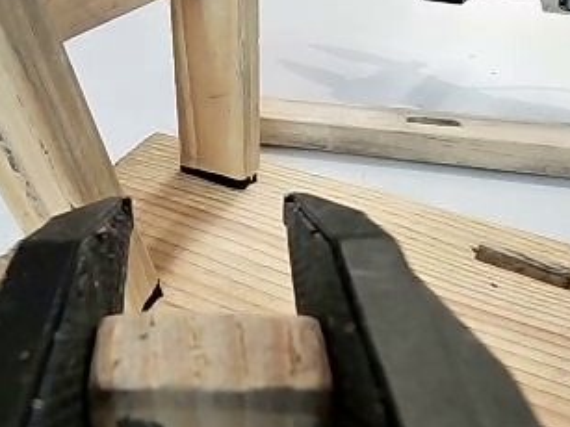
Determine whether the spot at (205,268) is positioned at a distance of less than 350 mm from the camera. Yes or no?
yes

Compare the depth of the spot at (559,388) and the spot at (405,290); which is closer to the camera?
the spot at (405,290)

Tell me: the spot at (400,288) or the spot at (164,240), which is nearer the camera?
the spot at (400,288)

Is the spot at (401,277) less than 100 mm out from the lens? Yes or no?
yes

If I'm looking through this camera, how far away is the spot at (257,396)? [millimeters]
69 mm

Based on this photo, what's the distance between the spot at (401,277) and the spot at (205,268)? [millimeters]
140 mm

